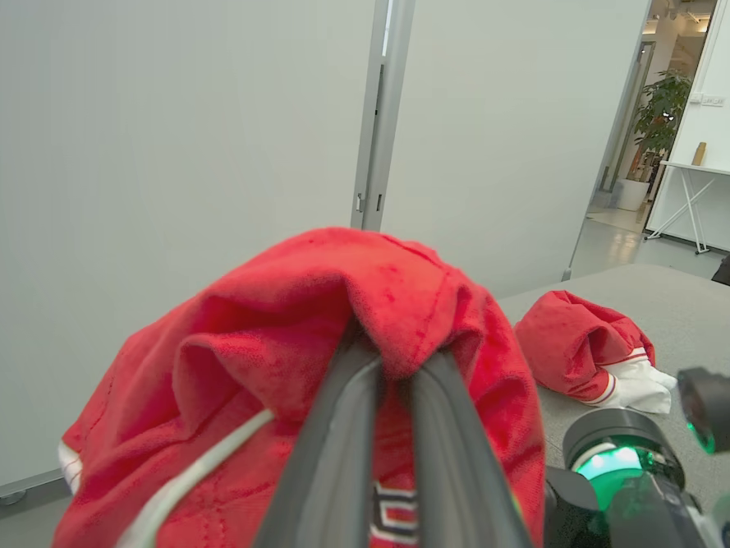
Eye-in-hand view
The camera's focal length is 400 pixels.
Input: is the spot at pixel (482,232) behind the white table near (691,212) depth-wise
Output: no
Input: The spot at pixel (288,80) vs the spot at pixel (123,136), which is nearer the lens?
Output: spot at pixel (123,136)
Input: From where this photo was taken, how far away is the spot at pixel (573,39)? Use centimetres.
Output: 100.0
